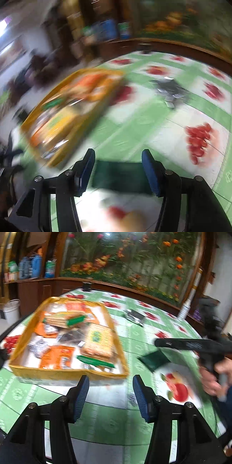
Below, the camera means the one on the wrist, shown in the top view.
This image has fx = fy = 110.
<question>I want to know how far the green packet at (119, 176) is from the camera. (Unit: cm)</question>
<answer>14.0 centimeters</answer>
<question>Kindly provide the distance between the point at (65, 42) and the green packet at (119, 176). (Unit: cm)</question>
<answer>404.3 centimeters</answer>
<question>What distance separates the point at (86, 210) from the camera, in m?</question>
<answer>0.109 meters</answer>
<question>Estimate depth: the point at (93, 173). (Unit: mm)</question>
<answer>150 millimeters</answer>
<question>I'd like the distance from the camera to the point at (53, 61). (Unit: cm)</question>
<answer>269.5 centimeters</answer>
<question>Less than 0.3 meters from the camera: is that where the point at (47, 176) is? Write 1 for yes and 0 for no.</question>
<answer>1</answer>
